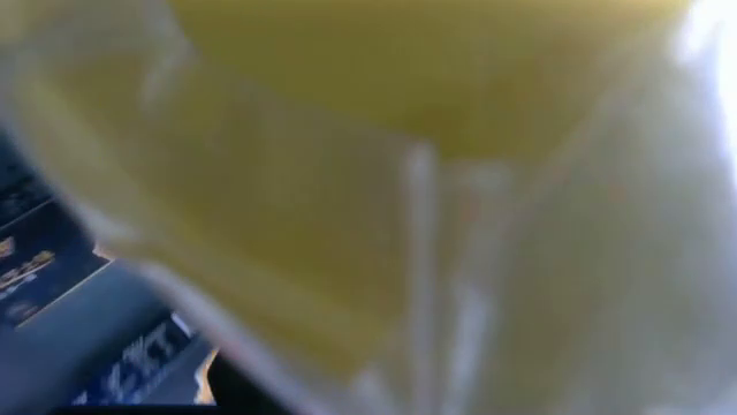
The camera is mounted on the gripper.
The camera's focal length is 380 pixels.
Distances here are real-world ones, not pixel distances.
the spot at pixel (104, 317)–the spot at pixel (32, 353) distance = 5.8cm
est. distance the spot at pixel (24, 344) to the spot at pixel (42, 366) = 2.9cm
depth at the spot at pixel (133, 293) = 35.8cm
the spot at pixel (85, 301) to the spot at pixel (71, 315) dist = 1.5cm
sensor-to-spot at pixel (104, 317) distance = 34.6cm
